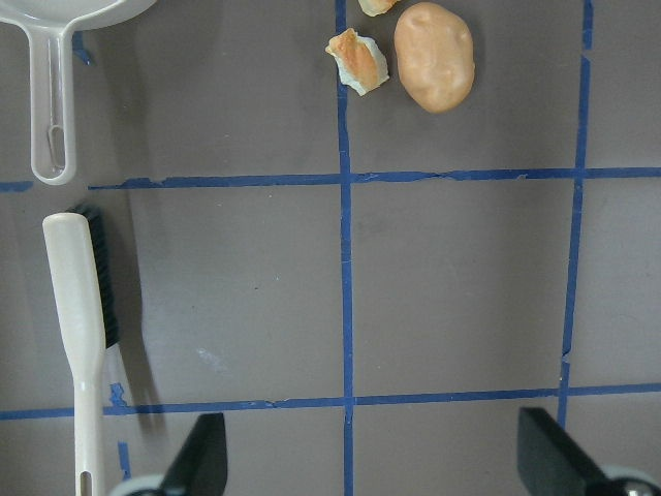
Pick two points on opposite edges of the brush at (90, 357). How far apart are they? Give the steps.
True size: about 24.1 cm
Endpoints: (72, 209), (104, 468)
Apparent size = sqrt((104 - 72)^2 + (468 - 209)^2) = 261 px
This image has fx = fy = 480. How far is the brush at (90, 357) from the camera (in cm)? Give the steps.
Distance = focal length * true size / apparent size = 480 * 24.1 / 261 = 44.3 cm
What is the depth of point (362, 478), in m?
0.537
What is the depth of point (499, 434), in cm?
53.2
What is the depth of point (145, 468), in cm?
52.7
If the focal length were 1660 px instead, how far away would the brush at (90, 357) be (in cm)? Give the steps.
Distance = focal length * true size / apparent size = 1660 * 24.1 / 261 = 153.3 cm
